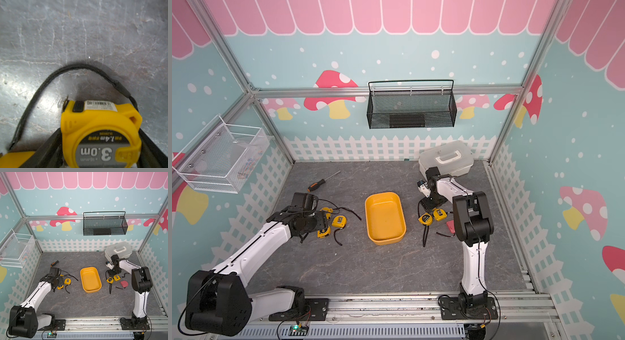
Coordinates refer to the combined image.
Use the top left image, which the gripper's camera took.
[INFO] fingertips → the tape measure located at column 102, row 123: 0.040 meters
